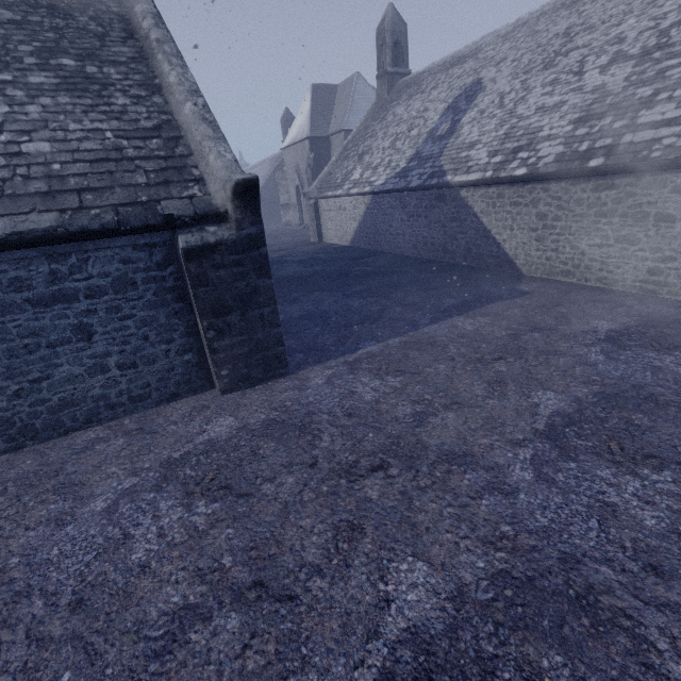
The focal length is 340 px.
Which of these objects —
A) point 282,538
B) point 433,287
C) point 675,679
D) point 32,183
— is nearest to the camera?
point 675,679

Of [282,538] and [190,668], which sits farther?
[282,538]

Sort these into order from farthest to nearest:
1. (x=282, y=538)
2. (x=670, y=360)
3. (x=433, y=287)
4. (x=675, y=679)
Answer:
(x=433, y=287)
(x=670, y=360)
(x=282, y=538)
(x=675, y=679)

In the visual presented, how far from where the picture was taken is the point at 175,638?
2.57 metres

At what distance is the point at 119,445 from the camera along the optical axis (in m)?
4.82

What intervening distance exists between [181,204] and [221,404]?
309cm

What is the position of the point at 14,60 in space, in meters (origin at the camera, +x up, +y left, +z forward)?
(4.45, 5.18, 5.41)

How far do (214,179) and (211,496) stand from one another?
440cm

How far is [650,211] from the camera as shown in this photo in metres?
7.67

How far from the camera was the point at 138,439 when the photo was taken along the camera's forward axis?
489 centimetres

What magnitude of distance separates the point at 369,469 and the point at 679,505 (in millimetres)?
2901

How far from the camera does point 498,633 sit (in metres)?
2.40

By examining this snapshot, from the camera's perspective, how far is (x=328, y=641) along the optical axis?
2465 mm

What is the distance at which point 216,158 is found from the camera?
17.0ft

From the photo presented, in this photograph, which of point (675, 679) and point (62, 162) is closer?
point (675, 679)

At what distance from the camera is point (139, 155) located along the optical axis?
17.0 feet

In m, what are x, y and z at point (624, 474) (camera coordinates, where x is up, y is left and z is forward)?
(-1.38, -2.94, 3.53)

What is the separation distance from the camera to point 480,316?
7914 mm

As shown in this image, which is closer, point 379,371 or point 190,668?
point 190,668

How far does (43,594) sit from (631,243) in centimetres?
1177

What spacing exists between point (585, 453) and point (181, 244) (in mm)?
5744

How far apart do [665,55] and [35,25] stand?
13739mm

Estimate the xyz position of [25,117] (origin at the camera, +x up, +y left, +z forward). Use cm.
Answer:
(325, 459, 496)
